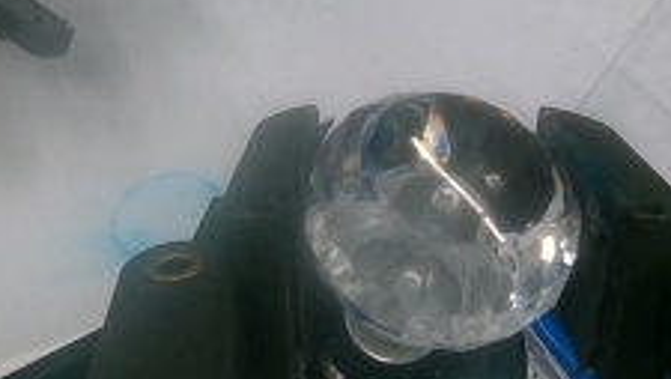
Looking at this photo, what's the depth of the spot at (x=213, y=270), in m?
0.072 m.
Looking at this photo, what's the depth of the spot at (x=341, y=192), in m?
0.085 m.
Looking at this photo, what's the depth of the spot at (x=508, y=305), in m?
0.079 m.
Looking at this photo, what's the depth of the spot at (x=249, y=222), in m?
0.075 m.
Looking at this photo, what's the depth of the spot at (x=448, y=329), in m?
0.080 m.
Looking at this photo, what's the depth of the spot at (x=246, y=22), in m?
0.346 m.
